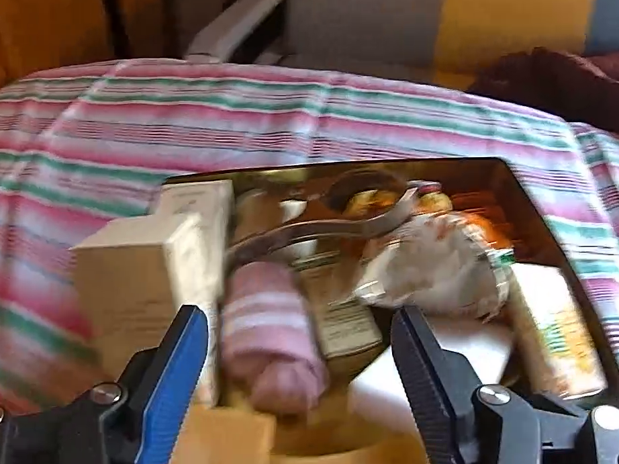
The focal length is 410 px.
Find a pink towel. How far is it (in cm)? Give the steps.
Location: (268, 342)
Edge pixels: (221, 355), (310, 327)
Apparent size = sqrt((310 - 221)^2 + (355 - 327)^2) = 93 px
Actual size: about 4.7 cm
Depth = focal length * actual size / apparent size = 410 * 4.7 / 93 = 20.7 cm
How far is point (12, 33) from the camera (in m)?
0.628
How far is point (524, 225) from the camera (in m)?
0.251
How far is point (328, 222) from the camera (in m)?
0.242
